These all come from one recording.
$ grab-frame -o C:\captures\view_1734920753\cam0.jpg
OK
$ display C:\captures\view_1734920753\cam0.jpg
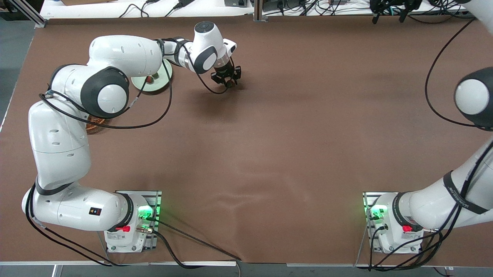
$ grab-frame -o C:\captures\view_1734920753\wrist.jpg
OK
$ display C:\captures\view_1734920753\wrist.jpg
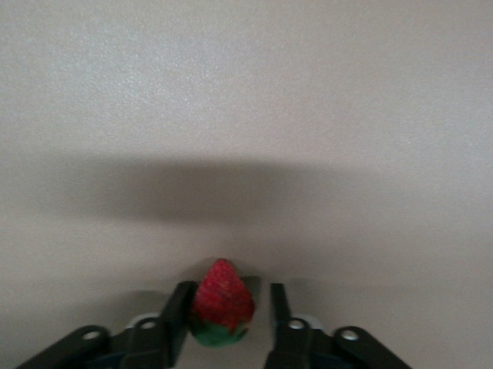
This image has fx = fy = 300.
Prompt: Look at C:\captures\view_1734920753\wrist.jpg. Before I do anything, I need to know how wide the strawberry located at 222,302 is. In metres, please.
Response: Approximately 0.029 metres

